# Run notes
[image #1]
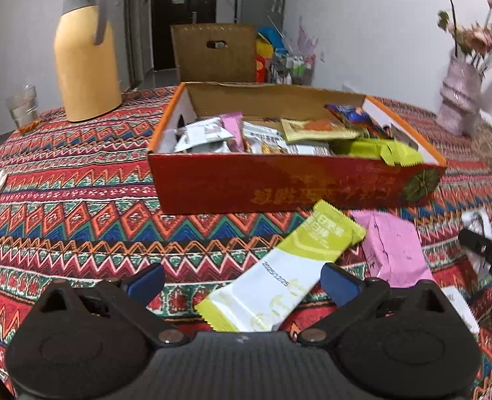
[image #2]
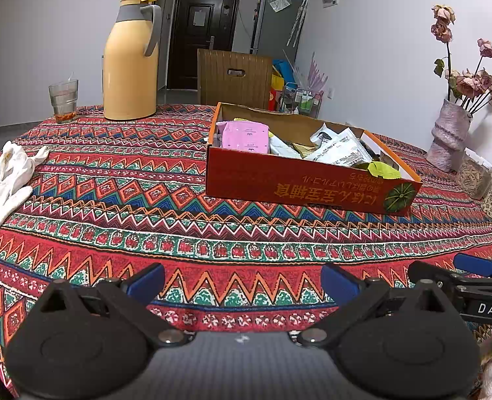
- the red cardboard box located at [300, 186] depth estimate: 303 mm
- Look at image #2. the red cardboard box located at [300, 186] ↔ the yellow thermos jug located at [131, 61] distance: 458 mm
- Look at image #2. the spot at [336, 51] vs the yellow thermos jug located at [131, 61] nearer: the yellow thermos jug located at [131, 61]
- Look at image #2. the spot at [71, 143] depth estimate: 388 mm
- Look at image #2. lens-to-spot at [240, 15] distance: 3627 mm
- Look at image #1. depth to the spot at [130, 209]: 234 mm
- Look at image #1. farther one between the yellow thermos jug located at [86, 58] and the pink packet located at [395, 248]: the yellow thermos jug
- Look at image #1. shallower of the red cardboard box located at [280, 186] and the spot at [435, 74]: the red cardboard box located at [280, 186]
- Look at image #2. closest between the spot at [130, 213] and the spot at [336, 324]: the spot at [336, 324]
